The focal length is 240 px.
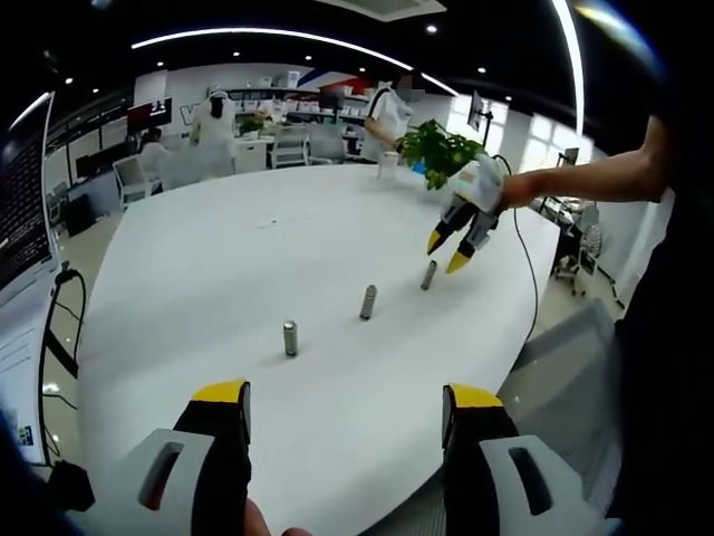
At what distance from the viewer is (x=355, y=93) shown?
15.858 feet

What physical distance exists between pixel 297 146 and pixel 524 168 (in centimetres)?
464.9

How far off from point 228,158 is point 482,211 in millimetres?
1326

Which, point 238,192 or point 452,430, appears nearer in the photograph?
point 452,430

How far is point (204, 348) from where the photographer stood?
0.845 ft

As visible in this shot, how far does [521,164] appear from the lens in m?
3.74

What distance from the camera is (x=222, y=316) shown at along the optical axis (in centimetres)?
30.7

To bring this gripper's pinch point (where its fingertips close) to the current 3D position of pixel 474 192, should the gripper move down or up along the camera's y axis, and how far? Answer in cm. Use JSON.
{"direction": "up", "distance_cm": 17.7}

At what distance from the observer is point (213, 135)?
1.71 m

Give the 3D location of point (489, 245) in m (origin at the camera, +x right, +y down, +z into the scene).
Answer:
(0.427, -0.103, 0.639)

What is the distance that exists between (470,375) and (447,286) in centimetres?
19.9

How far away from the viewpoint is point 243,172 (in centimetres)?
249.2

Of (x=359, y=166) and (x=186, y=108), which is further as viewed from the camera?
(x=186, y=108)

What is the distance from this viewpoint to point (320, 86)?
175.82 inches

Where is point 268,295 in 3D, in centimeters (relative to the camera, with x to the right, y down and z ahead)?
(-13.0, 2.6, 35.6)

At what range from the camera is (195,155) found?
3.000ft

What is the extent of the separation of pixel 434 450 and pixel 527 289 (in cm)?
47.2

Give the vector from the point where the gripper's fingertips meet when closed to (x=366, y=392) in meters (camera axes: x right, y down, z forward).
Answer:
(0.014, 0.072, 0.134)

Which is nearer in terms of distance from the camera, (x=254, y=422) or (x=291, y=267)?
(x=254, y=422)

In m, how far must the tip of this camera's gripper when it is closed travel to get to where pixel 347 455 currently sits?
0.14

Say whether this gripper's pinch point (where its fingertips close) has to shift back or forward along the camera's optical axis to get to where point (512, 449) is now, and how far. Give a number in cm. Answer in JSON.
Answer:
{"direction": "back", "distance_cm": 6.9}

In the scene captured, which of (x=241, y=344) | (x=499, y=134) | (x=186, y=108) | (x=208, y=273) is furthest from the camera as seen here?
(x=499, y=134)

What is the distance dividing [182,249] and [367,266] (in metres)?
0.41

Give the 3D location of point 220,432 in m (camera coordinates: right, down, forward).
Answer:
(-0.046, 0.055, 0.061)

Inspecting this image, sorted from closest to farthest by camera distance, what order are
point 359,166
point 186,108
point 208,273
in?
point 208,273 → point 359,166 → point 186,108

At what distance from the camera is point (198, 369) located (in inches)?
9.17

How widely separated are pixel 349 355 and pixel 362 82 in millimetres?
6938
